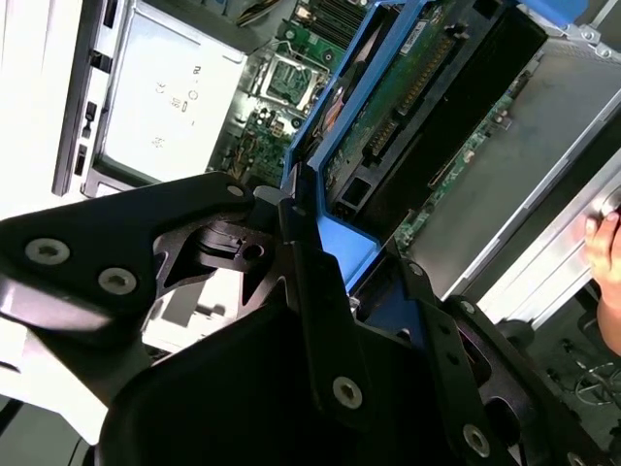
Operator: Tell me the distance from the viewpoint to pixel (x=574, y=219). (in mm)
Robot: 490 millimetres
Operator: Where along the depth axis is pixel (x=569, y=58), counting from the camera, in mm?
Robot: 347 millimetres
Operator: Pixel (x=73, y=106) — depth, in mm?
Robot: 262 millimetres
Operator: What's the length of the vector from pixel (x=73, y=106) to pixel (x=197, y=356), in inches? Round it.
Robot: 10 inches
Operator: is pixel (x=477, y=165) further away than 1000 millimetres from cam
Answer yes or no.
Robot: no
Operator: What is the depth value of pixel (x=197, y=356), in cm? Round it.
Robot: 7 centimetres
